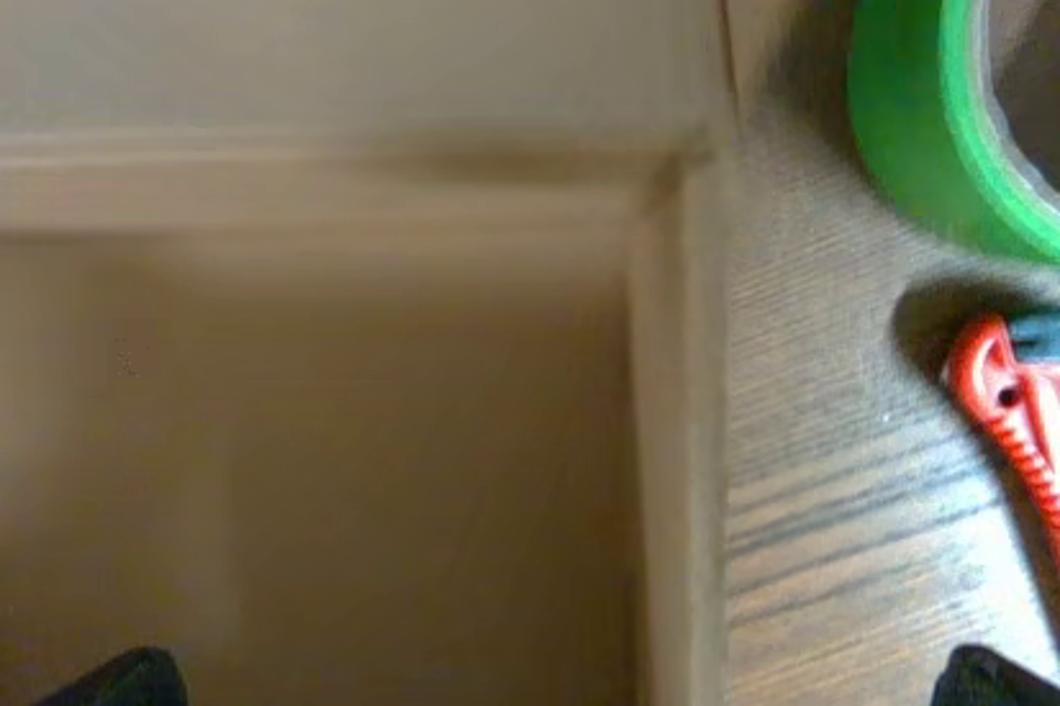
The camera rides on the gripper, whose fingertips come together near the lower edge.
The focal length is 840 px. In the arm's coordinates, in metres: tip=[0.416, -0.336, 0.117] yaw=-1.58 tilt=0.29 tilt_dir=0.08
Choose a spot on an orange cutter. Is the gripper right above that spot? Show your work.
Orange cutter: pixel (1020, 360)
Where the gripper would land: (579, 452)
Offset right in the picture ~ 0.100 m
Offset up in the picture ~ 0.026 m
Picture right, in the arm's axes = (cos(yaw), sin(yaw)) = (cos(-1.58), sin(-1.58)) = (-0.009, -1.000)
Picture up, in the arm's axes = (-sin(yaw), cos(yaw)) = (1.000, -0.009)
Move = offset right * picture right + offset up * picture up = 0.100 * (-0.009, -1.000) + 0.026 * (1.000, -0.009) = (0.025, -0.100) m
Goal = tip + move = (0.416, -0.336) + (0.025, -0.100) = (0.441, -0.436) m
Length of the move = sqrt(0.025**2 + (-0.100)**2) = 0.103 m
Lined up (within 0.02 m)? 0.103 >= 0.02, so no
